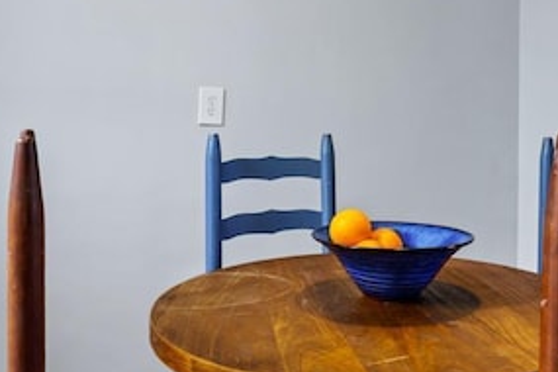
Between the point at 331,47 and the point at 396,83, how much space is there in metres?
0.34

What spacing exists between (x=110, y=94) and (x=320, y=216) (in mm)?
832

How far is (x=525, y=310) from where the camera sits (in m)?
1.05

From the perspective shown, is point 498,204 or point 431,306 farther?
point 498,204

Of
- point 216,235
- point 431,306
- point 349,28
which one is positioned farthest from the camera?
point 349,28

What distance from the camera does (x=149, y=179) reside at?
88.9 inches

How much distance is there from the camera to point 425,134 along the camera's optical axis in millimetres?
2750

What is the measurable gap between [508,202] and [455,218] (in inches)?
13.7

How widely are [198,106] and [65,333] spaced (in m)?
0.85

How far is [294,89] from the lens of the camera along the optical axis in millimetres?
2457

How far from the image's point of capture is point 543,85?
2.88m

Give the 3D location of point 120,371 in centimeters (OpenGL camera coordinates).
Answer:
(-51, -62, -226)

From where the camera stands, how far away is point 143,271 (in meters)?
2.27

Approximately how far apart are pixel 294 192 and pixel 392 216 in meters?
0.49

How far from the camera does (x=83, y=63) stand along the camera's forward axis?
215 centimetres

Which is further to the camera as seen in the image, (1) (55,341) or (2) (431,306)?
(1) (55,341)

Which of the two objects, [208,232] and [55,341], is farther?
[55,341]

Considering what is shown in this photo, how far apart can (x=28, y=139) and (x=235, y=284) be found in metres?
0.70

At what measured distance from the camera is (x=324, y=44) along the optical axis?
251 centimetres

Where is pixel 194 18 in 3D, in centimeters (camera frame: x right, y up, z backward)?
(-28, 58, -229)

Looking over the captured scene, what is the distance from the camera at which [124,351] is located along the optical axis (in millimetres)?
2260

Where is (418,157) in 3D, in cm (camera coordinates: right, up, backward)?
(61, 12, -273)

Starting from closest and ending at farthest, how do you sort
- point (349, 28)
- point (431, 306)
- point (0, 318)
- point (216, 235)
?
1. point (431, 306)
2. point (216, 235)
3. point (0, 318)
4. point (349, 28)
